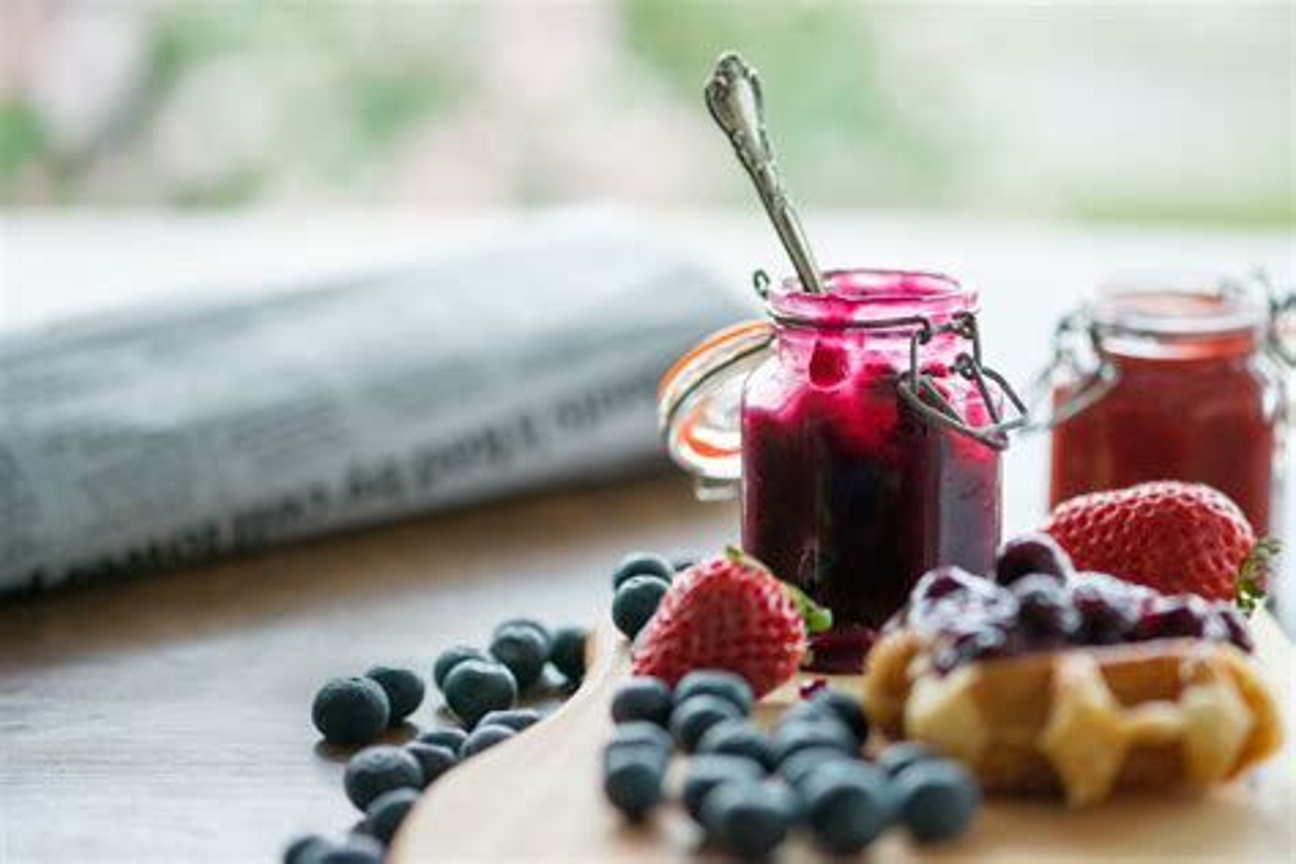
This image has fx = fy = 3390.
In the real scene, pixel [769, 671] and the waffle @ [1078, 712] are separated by 8.6 cm, point to point.
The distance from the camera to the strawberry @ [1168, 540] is 77.2 cm.
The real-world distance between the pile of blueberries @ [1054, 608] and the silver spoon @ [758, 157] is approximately 13.6 cm.
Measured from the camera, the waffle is 65.9 cm away.
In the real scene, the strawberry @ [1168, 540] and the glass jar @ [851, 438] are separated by 8.3 cm, point to point.
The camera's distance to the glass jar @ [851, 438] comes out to 74.4 cm.
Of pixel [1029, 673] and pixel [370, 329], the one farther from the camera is pixel [370, 329].
